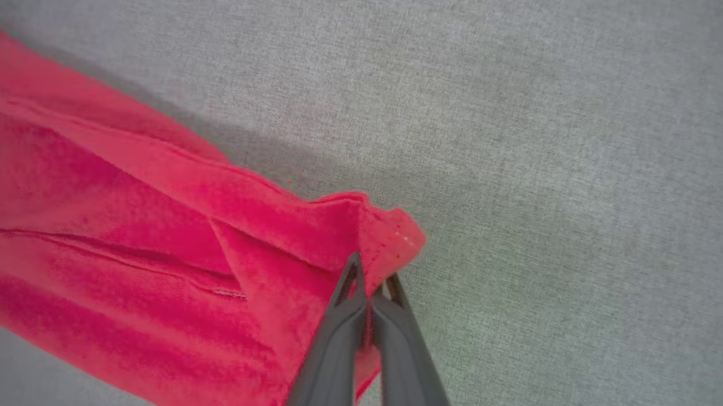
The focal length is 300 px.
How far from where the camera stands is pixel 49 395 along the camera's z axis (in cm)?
18.4

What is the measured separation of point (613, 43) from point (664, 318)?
140 millimetres

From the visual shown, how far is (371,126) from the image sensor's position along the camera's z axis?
0.521 ft

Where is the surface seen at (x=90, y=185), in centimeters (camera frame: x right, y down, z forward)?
(-14.2, -0.9, 15.5)

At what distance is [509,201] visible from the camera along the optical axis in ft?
0.482

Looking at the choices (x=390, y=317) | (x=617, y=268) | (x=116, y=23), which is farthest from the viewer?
(x=116, y=23)

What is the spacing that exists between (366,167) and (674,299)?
0.532 feet

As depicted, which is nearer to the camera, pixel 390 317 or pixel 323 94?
pixel 390 317

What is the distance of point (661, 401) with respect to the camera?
132 millimetres

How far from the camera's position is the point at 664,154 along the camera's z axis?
0.464 feet

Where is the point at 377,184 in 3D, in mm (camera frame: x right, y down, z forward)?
(8, -9, 156)

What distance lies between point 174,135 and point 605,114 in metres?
0.216

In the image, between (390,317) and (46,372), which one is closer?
(390,317)

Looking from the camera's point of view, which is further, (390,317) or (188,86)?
(188,86)

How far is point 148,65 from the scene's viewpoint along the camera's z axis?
17.6cm

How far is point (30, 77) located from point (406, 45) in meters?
0.211

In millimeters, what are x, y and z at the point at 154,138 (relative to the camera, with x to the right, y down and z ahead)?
(-101, -32, 147)

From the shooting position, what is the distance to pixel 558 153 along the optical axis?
0.481ft

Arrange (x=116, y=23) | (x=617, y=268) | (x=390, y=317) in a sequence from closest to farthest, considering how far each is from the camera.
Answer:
(x=390, y=317) → (x=617, y=268) → (x=116, y=23)

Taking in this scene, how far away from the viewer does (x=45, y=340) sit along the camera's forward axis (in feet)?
0.519

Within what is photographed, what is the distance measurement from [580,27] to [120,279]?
27.4cm

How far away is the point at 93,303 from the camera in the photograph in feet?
0.511

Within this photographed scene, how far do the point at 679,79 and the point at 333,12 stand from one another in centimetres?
18.4
